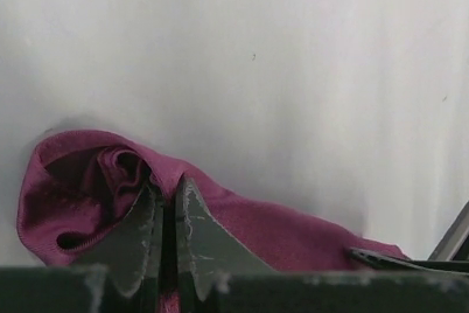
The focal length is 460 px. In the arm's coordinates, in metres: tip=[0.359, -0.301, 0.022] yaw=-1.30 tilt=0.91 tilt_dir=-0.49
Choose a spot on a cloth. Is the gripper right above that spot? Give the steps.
Cloth: at (84, 178)
Where the gripper would land: (146, 176)
Error right in the image ≈ -0.027 m
Error up in the image ≈ 0.008 m
Image right, in the arm's axes = (cos(yaw), sin(yaw)) = (cos(-1.30), sin(-1.30)) = (0.267, -0.964)
Image up, in the arm's axes = (-sin(yaw), cos(yaw)) = (0.964, 0.267)
Move = error right × image right + error up × image up = -0.027 × (0.267, -0.964) + 0.008 × (0.964, 0.267) = (0.001, 0.028) m
Goal = tip + move = (0.359, -0.301) + (0.001, 0.028) = (0.360, -0.273) m
Length of the move = √(0.001² + 0.028²) = 0.028 m
Lined up (within 0.02 m)? 0.028 ≥ 0.02, so no
